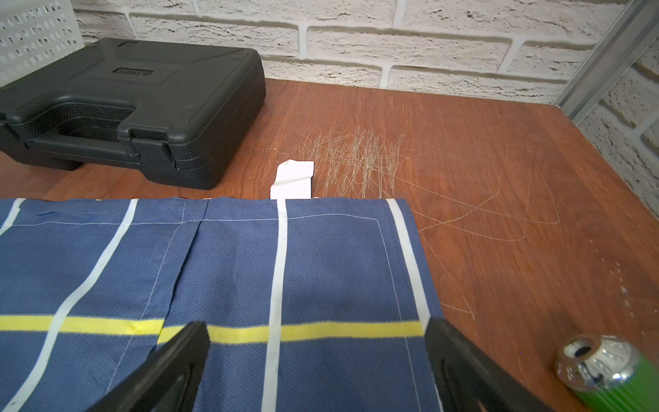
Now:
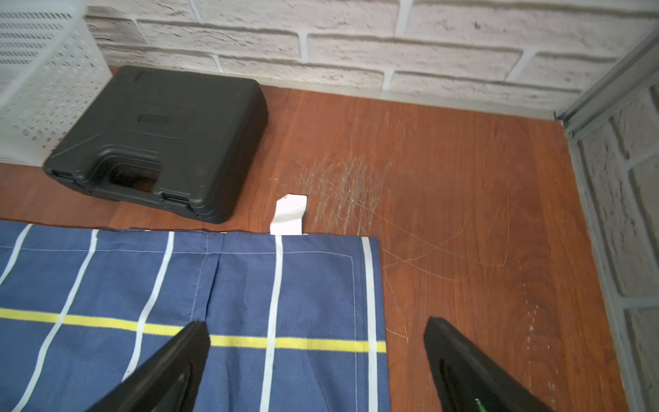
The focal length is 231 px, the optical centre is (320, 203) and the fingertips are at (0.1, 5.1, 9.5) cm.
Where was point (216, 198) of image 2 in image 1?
[204, 140]
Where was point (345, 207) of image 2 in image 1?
[360, 173]
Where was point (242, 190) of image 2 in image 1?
[235, 157]
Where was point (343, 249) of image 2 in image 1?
[366, 212]
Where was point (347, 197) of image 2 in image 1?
[360, 163]
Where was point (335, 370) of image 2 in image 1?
[376, 366]
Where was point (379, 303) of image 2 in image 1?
[424, 271]
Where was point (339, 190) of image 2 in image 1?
[351, 157]
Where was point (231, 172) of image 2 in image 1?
[225, 122]
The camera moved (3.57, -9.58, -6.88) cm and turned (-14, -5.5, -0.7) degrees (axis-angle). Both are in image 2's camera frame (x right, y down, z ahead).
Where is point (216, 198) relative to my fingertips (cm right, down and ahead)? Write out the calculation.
Same point in image 1: (204, 140)
Lens distortion: small
With the camera's turn undone = (204, 140) rotated by (14, 5.5, 0.7) degrees = (222, 77)
Disparity in y = 77 − 198 = -121 px
Pixels from centre = 77 − 203 = -126 px
Depth = (focal length × move down − pixels from centre × move ahead) / disparity = (231 × (-9.58) − (-126) × (-6.88)) / (-121) = (-2212.98 − 866.88) / (-121) = -3079.86 / (-121) = 25.5 cm
Right of the camera ≈ -11.5 cm
Down from the camera ≈ -0.4 cm
Offset = (right, down, depth) − fingertips = (-11.5, -0.4, 25.5) − (0.1, 5.1, 9.5) = (-11.6, -5.5, 16.0) cm
Between the fingers? no
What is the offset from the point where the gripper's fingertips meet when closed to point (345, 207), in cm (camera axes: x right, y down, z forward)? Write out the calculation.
Same point in image 1: (360, 173)
Lens distortion: small
With the camera's turn undone = (360, 173) rotated by (14, 5.5, 0.7) degrees = (388, 112)
Disparity in y = 112 − 207 = -95 px
Pixels from centre = 112 − 203 = -91 px
Depth = (focal length × move down − pixels from centre × move ahead) / disparity = (231 × (-9.58) − (-91) × (-6.88)) / (-95) = (-2212.98 − 626.08) / (-95) = -2839.06 / (-95) = 29.9 cm
Right of the camera = (x − centre x) × depth / focal length = (345 − 320) × 29.9 / 231 = 3.2 cm
Down from the camera = (y − centre y) × depth / focal length = (207 − 203) × 29.9 / 231 = 0.5 cm
Offset = (right, down, depth) − fingertips = (3.2, 0.5, 29.9) − (0.1, 5.1, 9.5) = (3.1, -4.6, 20.4) cm
Between the fingers? no
